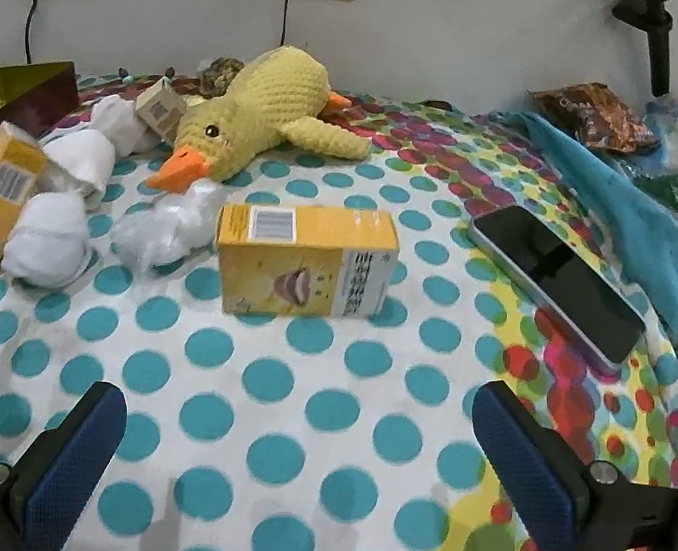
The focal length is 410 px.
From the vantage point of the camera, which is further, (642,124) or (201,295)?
(642,124)

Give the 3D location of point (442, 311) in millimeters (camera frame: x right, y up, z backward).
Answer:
(61, -21, -237)

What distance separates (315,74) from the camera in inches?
12.94

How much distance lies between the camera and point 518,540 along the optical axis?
146 millimetres

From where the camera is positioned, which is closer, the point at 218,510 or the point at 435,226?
the point at 218,510

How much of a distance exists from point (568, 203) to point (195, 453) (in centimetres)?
38.2

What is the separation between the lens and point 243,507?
0.14 metres

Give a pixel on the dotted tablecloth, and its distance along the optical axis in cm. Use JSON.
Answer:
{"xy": [234, 414], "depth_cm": 17.4}

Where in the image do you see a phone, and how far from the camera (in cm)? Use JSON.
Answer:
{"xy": [556, 273], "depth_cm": 26.3}

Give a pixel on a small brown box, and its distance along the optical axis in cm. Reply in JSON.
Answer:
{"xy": [161, 109], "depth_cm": 27.9}

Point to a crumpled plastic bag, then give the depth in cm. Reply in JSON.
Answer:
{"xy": [167, 226], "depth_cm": 21.0}

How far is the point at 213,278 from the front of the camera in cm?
22.9

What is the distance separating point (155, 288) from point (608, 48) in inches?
22.61

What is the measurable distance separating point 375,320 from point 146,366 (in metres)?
0.12

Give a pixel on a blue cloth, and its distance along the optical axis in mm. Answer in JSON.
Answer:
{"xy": [636, 226], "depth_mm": 284}

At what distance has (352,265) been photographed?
0.20 m

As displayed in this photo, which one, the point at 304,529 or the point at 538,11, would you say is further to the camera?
the point at 538,11

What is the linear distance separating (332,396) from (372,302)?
56 millimetres

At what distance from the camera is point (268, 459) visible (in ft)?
0.53

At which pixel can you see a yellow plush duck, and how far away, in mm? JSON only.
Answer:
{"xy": [261, 112], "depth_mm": 293}

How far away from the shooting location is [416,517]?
152mm

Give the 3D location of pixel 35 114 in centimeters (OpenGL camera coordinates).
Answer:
(-29.7, 16.0, -30.4)

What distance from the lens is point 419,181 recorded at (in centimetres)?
33.7
